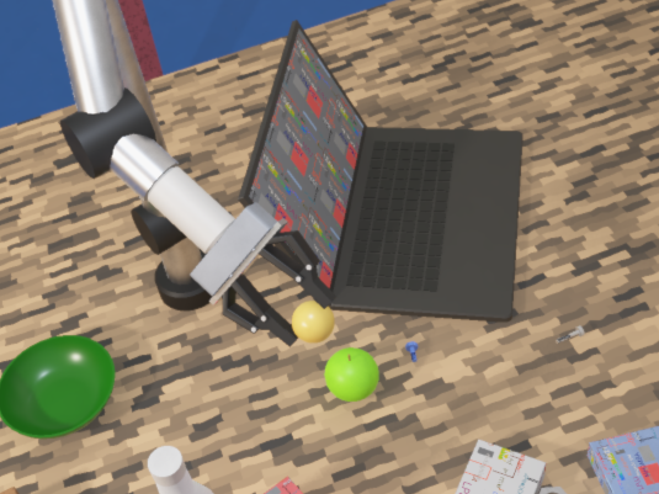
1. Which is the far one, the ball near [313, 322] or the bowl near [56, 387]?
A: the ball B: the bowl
B
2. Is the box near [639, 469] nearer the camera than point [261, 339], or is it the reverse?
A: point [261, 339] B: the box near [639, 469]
B
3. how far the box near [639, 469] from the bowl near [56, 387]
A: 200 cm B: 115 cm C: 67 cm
C
